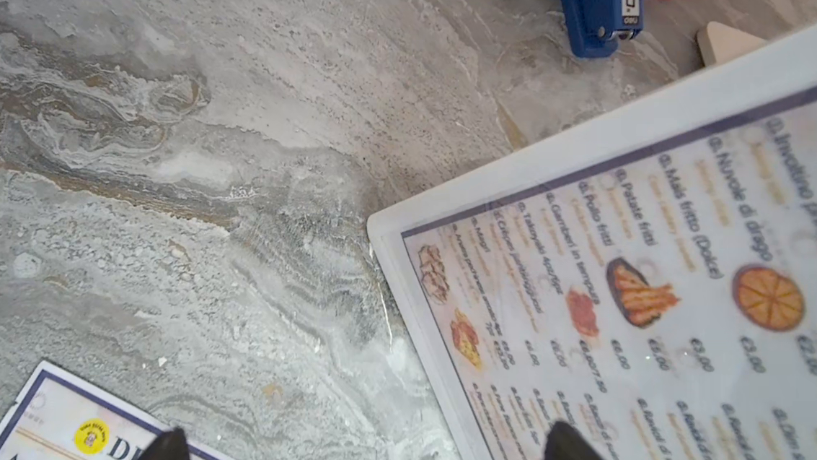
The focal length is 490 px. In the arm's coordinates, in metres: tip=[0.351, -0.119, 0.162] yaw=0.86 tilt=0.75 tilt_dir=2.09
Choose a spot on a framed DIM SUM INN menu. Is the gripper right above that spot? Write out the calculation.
Framed DIM SUM INN menu: at (735, 328)
Spot straight below the gripper: (274, 354)
Offset right in the image: about 0.110 m
Offset up in the image: about 0.018 m
Image right, in the arm's axes = (cos(yaw), sin(yaw)) = (cos(0.86), sin(0.86)) = (0.652, 0.758)
Image up, in the arm's axes = (-sin(yaw), cos(yaw)) = (-0.758, 0.652)
Move = offset right * image right + offset up * image up = 0.110 * (0.652, 0.758) + 0.018 * (-0.758, 0.652) = (0.058, 0.095) m
Target = tip + move = (0.351, -0.119) + (0.058, 0.095) = (0.409, -0.024) m
Length of the move = sqrt(0.058^2 + 0.095^2) = 0.111 m
Lined up (within 0.02 m)? 0.111 >= 0.02, so no
